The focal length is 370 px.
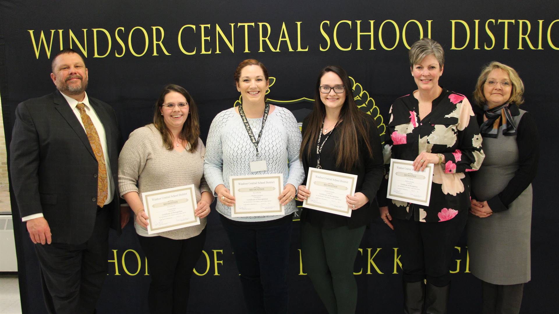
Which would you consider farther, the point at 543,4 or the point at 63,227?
the point at 543,4

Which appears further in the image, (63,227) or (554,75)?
(554,75)

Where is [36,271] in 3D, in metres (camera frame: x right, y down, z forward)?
(-1.92, 0.90, 2.92)

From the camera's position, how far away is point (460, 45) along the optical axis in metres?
2.66

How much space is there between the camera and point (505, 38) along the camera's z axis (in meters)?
2.66

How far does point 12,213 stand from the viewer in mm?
2771

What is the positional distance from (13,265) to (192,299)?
6.48 ft

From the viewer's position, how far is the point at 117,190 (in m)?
2.21

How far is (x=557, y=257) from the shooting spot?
2826mm

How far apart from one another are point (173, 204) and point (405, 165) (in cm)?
133

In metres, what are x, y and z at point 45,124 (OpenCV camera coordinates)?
(-1.29, -0.18, 2.05)

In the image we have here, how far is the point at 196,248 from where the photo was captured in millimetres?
2234

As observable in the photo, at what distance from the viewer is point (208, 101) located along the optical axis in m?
2.75

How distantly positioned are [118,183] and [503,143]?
227 centimetres

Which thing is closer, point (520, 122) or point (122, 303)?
point (520, 122)

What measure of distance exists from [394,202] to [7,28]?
9.70 ft

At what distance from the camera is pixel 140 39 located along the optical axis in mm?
2697

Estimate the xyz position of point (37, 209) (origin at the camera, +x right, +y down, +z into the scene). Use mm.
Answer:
(-1328, 289, 2033)

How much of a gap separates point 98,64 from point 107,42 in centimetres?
18

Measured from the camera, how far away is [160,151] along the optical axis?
211 cm

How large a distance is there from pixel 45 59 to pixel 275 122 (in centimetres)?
188
